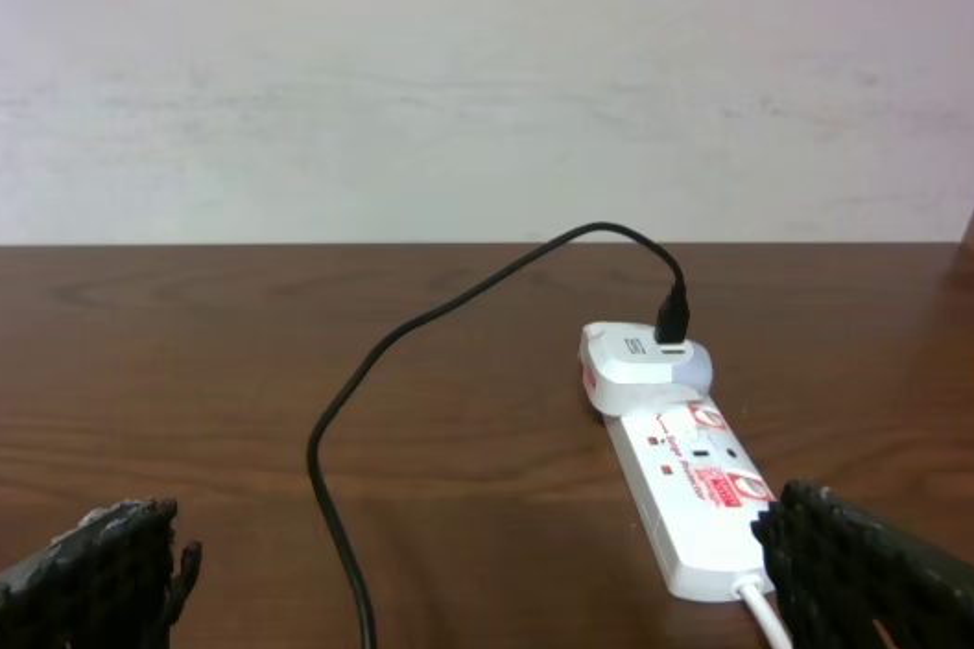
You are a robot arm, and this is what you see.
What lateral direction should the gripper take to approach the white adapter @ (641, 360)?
right
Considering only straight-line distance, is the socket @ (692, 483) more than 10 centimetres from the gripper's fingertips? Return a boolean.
true
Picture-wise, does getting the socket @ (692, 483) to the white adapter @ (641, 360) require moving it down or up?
up
